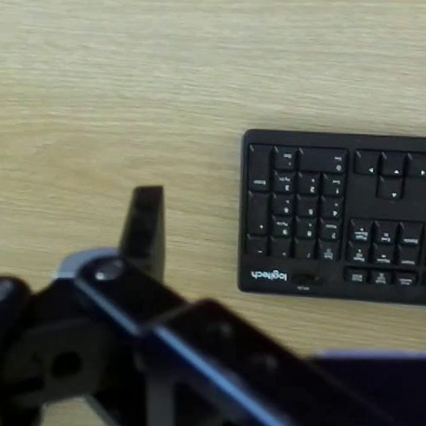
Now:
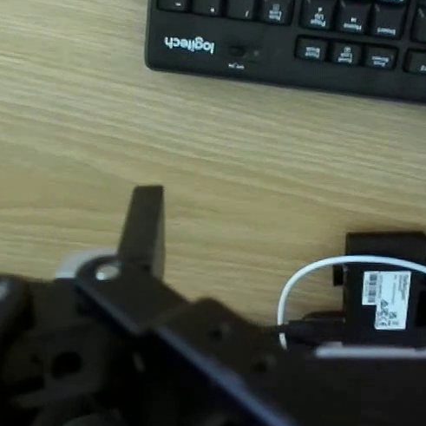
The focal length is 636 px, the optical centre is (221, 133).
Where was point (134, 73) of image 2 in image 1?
[228, 289]
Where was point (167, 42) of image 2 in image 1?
[253, 274]
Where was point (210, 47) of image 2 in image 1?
[284, 276]
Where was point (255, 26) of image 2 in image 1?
[315, 262]
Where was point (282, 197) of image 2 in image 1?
hidden
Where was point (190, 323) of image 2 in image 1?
on the gripper
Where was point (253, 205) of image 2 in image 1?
hidden
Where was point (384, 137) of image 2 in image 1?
[414, 325]
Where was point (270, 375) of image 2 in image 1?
on the gripper
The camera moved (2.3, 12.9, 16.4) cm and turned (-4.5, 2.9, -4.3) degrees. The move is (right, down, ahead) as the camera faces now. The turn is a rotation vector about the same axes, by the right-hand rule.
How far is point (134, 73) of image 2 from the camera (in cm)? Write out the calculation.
Match in image 1: (228, 289)
Lens distortion: small
Without the rotation = (228, 289) rotated by (4.5, -2.9, 4.3) degrees = (186, 236)
Shift in y = 236 - 73 = 163 px
Pixels from centre = 236 - 133 = 103 px
Depth = (focal length · move down - pixels from centre · move ahead) / shift = (636 · 12.9 - 103 · 16.4) / 163 = (8204.4 - 1689.2) / 163 = 6515.2 / 163 = 40.0 cm
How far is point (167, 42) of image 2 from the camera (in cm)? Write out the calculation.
Match in image 1: (253, 274)
Lens distortion: small
Without the rotation = (253, 274) rotated by (4.5, -2.9, 4.3) degrees = (212, 223)
Shift in y = 223 - 42 = 181 px
Pixels from centre = 223 - 133 = 90 px
Depth = (focal length · move down - pixels from centre · move ahead) / shift = (636 · 12.9 - 90 · 16.4) / 181 = (8204.4 - 1476) / 181 = 6728.4 / 181 = 37.2 cm
